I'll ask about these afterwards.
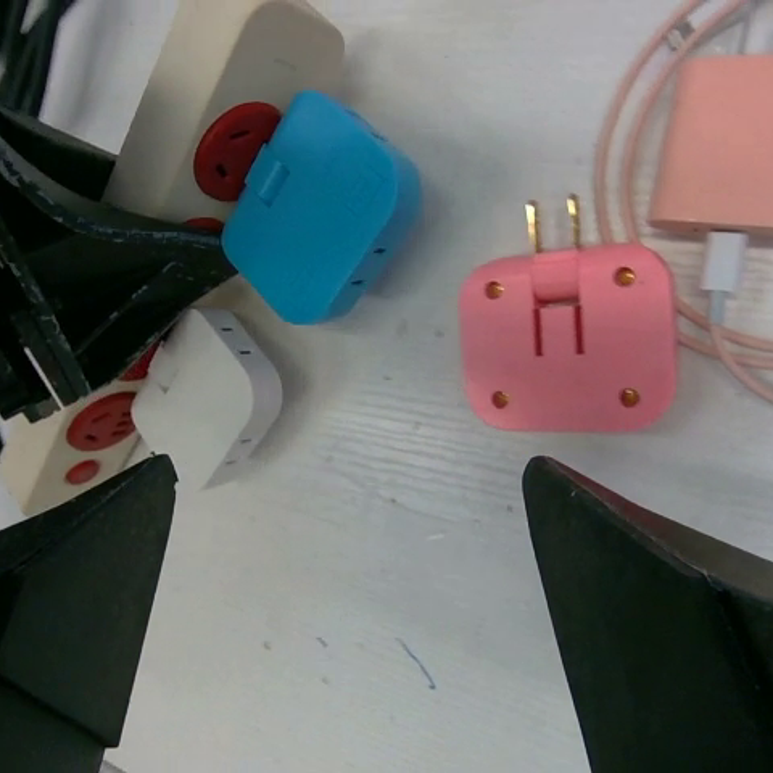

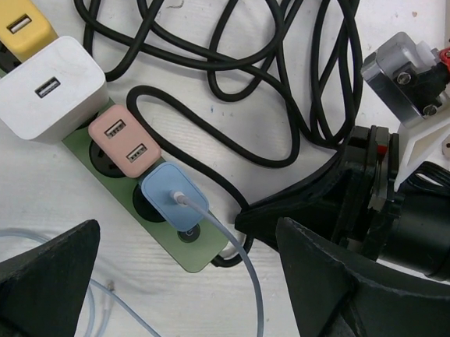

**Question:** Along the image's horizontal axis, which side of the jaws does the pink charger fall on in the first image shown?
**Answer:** right

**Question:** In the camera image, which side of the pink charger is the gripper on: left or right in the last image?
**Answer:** right

